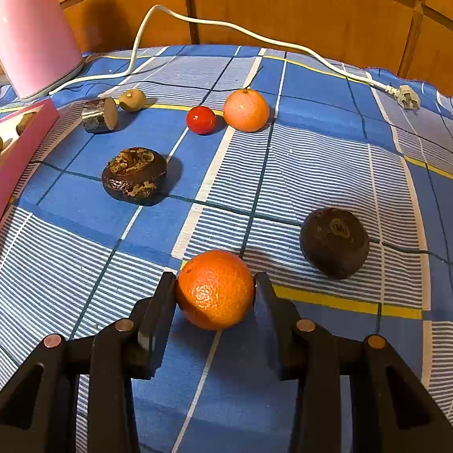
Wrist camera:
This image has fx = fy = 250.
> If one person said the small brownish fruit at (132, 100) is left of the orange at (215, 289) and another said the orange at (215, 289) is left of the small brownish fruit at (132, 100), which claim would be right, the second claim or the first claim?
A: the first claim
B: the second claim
A
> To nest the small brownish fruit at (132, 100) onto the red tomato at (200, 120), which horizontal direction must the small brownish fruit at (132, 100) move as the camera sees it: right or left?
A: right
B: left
A
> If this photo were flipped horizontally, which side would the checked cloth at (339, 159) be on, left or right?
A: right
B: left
B
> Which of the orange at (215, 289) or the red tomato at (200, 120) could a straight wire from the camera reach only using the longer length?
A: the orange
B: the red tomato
B
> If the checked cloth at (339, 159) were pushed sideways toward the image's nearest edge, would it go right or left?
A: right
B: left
A
